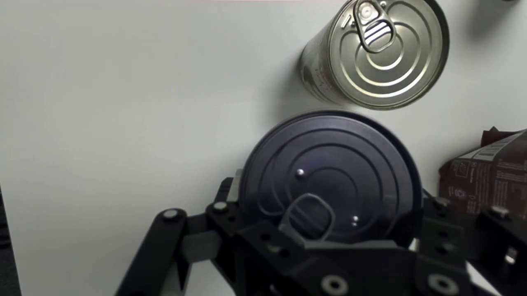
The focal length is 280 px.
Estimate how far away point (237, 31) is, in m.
0.267
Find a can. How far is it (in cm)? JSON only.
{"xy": [330, 182], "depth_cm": 13.6}
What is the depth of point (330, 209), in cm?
13.3
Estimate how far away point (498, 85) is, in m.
0.281
